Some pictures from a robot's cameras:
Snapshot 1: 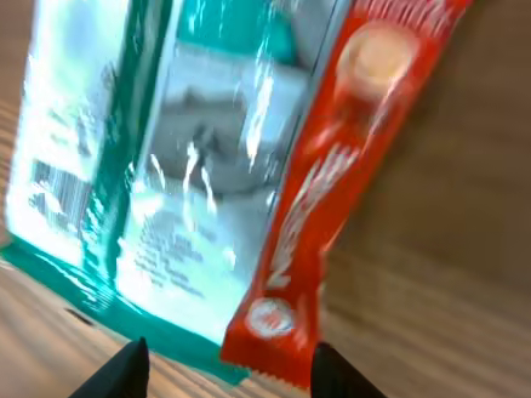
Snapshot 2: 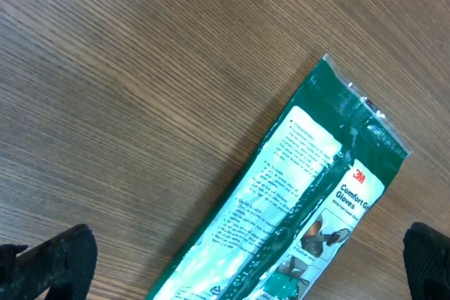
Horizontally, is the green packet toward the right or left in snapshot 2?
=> Right
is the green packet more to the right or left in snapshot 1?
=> Left
